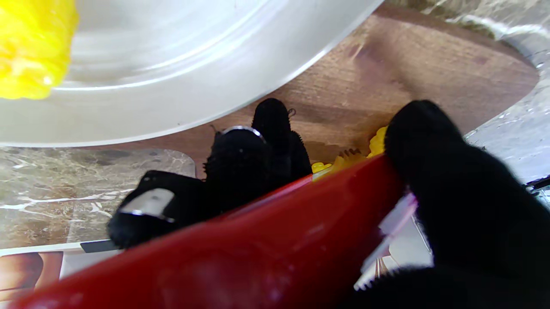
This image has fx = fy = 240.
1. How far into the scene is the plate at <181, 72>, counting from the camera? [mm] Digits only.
110
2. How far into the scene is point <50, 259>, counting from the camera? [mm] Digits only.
405
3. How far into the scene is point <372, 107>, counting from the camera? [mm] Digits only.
172
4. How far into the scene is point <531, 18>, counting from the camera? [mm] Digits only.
141
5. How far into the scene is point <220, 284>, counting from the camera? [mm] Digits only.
51
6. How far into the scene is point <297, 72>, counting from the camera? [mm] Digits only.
96
